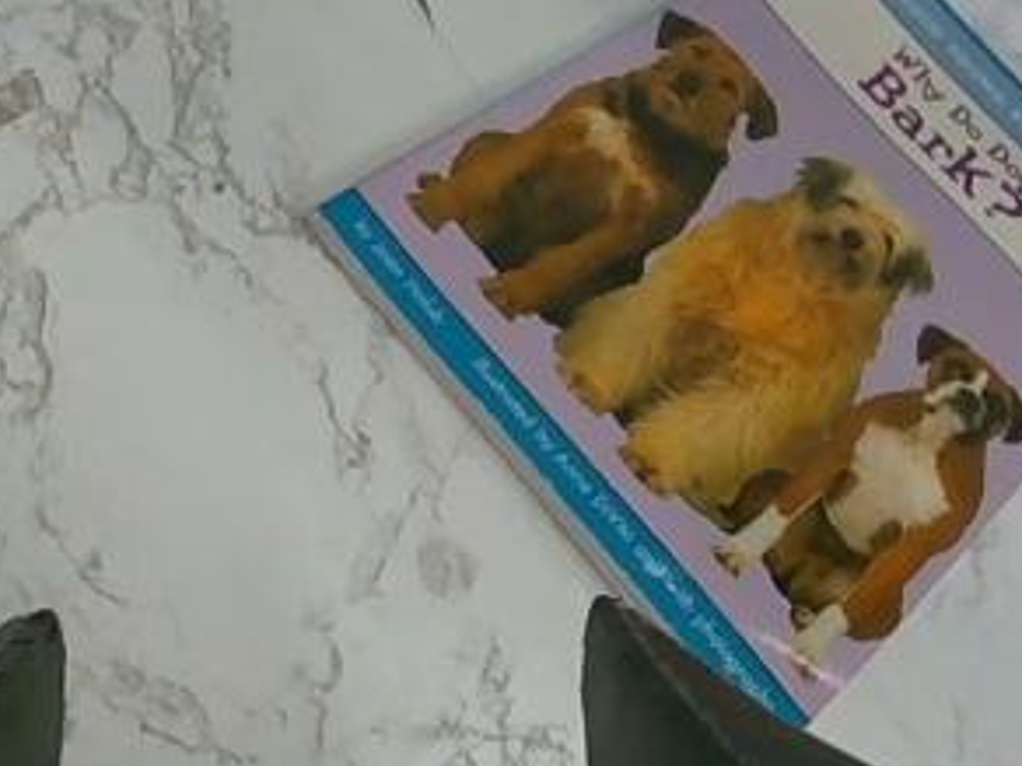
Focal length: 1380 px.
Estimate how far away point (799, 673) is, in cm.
29.2
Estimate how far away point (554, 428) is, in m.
0.298
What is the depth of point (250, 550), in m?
0.270
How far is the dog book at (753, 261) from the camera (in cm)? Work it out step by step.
Physical span ~ 15.0 cm
Edges: (567, 68), (993, 512)
Span in pixels = sqrt((993 - 567)**2 + (512 - 68)**2) = 615 px
Depth = focal length * physical span / span in pixels = 1380 * 15.0 / 615 = 33.7 cm
